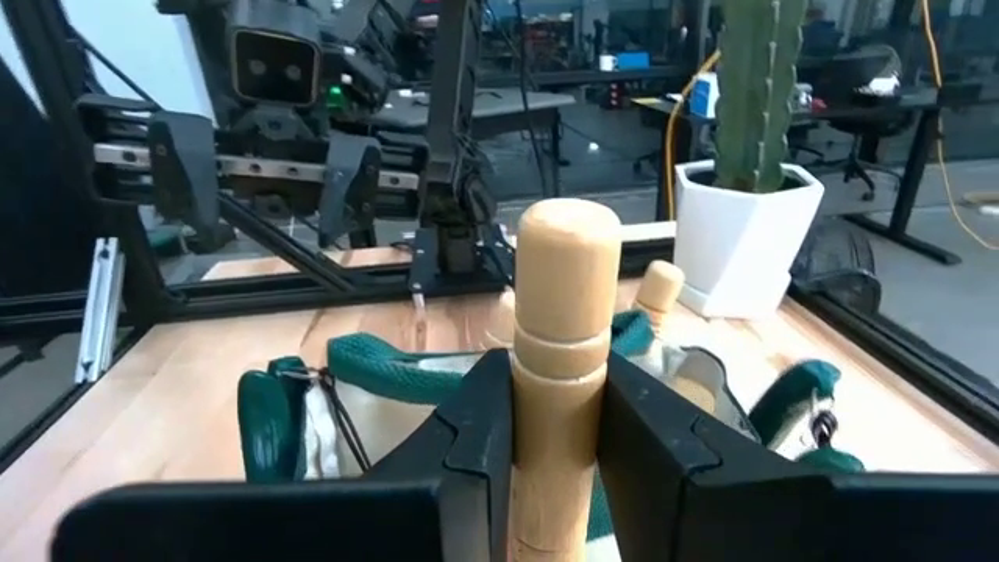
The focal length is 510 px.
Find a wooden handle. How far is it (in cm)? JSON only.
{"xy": [570, 227], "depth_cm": 7.9}
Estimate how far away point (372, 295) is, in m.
0.60
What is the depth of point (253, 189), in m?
0.30
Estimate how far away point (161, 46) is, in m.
2.79
